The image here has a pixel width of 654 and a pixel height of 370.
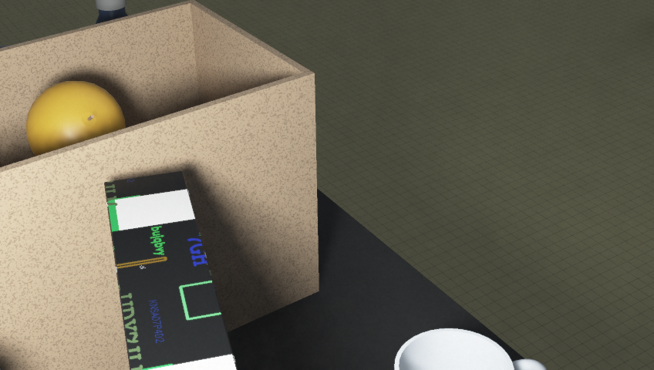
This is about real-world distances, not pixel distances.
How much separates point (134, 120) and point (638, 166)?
176.7cm

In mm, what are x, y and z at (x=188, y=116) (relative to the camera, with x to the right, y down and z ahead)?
(-103, -51, 726)

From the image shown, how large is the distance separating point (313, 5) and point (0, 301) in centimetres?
274.0

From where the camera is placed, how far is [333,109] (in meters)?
2.695

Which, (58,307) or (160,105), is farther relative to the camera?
(160,105)

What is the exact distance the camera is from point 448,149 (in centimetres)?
249.7

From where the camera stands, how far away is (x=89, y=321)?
0.755 m

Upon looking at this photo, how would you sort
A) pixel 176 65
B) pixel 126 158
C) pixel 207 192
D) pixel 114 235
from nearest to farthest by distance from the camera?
pixel 114 235, pixel 126 158, pixel 207 192, pixel 176 65

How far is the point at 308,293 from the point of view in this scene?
2.918 feet

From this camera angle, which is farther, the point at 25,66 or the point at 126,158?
the point at 25,66

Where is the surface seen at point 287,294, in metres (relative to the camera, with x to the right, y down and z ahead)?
(-0.035, 0.098, 0.873)

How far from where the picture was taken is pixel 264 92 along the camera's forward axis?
2.488ft

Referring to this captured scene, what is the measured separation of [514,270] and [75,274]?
146.0 cm

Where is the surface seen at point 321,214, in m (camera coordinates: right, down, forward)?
(-0.005, 0.030, 1.003)

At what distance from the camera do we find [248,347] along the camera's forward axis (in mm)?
832

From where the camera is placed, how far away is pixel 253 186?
31.23 inches

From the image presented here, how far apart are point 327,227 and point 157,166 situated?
29.0cm

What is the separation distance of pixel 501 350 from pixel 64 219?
1.073 ft

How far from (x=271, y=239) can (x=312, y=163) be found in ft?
0.242

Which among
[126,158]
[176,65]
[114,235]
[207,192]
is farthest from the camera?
[176,65]

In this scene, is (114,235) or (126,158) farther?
(126,158)

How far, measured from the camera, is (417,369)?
729 millimetres

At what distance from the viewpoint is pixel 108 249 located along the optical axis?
0.735 meters
